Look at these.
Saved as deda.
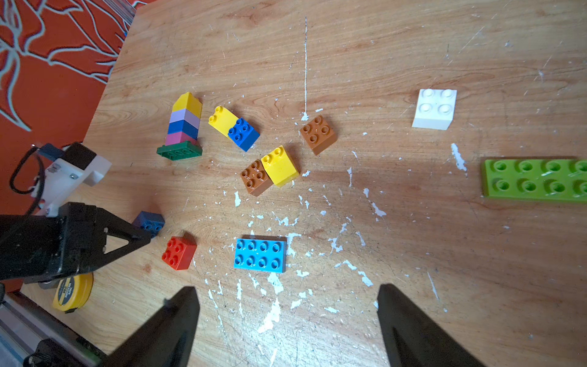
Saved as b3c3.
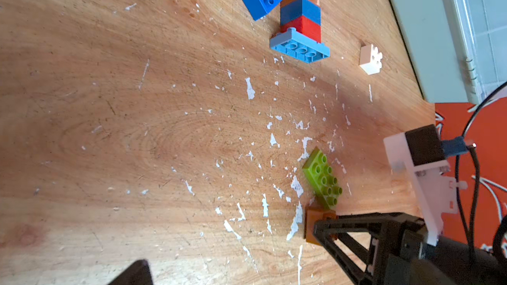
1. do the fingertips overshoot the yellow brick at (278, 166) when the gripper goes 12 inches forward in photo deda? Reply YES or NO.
YES.
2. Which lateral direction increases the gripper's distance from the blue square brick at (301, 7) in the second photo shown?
left
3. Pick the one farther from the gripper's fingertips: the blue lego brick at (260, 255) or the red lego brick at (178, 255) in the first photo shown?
red lego brick
